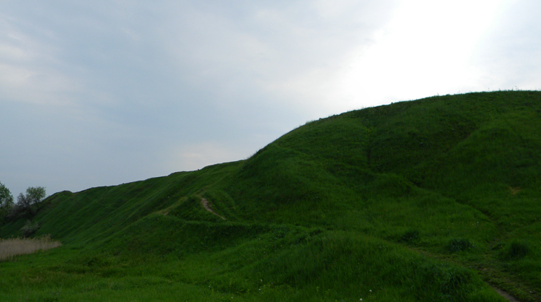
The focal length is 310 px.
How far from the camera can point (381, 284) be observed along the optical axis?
8.69 m

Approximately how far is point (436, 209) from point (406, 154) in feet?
25.0

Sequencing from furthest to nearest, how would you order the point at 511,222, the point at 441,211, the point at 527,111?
the point at 527,111
the point at 441,211
the point at 511,222

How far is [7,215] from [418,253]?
247 feet

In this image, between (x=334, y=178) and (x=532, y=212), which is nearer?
(x=532, y=212)

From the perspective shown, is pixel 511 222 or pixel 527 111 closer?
pixel 511 222

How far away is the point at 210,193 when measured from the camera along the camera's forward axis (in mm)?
24703

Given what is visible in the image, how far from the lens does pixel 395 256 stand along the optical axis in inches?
376

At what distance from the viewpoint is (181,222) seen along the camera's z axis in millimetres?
20844

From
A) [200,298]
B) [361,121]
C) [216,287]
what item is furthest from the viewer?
[361,121]

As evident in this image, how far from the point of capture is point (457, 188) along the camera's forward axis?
684 inches

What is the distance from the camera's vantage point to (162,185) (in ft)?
153

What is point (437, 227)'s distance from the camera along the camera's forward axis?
1348 centimetres

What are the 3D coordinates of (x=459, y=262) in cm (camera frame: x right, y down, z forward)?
(617, 363, 995)

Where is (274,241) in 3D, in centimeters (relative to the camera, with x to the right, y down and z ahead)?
(19, 438, 1478)

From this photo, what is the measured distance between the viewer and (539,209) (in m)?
13.2

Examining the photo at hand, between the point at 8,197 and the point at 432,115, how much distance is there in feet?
194

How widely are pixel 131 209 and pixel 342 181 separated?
2746 centimetres

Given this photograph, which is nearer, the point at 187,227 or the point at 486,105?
the point at 187,227

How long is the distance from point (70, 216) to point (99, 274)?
43.4 m

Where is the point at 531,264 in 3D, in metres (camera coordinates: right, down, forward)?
(7.34, 3.18, 8.59)

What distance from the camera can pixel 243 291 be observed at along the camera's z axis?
1019cm

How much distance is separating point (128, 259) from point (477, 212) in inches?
729
